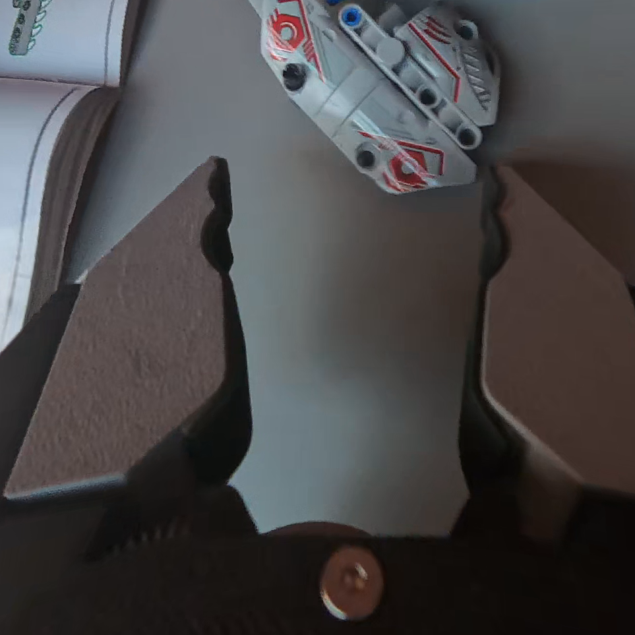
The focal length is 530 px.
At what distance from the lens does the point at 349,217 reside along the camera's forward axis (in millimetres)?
160

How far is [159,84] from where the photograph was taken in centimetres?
18.1

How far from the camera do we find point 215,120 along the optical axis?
0.571 feet

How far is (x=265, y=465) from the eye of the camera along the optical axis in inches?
6.45

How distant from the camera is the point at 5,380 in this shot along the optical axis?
8.0 centimetres

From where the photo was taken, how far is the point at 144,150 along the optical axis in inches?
7.13

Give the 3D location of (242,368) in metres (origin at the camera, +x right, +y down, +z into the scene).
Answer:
(-0.011, 0.006, 0.082)

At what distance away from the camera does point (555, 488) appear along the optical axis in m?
0.067

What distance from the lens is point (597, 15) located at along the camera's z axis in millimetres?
140

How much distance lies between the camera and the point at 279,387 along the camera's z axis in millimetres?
164
